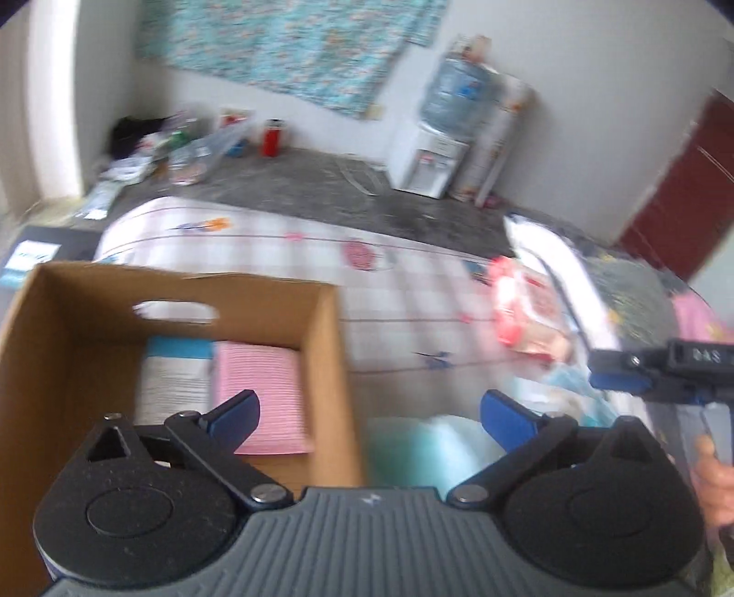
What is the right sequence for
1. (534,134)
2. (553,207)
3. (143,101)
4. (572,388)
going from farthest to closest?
(553,207) > (534,134) > (143,101) > (572,388)

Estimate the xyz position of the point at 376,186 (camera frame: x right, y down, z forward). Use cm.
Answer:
(0.7, -66.1, 164.8)

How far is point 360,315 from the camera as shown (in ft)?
1.419

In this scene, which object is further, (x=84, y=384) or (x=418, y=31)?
(x=418, y=31)

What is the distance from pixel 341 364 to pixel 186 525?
0.194 m

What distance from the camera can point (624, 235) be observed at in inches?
88.39

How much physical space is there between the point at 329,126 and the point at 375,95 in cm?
27.9

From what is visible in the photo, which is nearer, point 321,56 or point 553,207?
point 321,56

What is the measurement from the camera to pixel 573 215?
2.184m

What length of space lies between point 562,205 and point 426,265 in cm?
212.3

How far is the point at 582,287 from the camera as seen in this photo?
53.7cm

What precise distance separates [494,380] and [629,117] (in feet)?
7.654

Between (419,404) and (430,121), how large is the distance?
4.814 ft

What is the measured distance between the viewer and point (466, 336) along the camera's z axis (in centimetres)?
47.9

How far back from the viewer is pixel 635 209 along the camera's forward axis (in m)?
2.140

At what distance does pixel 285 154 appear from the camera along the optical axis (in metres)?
1.575

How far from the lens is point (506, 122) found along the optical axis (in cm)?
147.2

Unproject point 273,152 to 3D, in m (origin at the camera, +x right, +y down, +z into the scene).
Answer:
(-0.493, -0.805, 1.492)

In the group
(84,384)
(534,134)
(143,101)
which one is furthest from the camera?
(534,134)

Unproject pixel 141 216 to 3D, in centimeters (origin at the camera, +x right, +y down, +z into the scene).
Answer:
(-35.8, -15.7, 42.5)

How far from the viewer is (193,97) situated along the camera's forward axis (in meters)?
1.231

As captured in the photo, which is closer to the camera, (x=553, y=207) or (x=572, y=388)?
(x=572, y=388)

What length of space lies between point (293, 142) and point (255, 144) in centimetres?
19.5
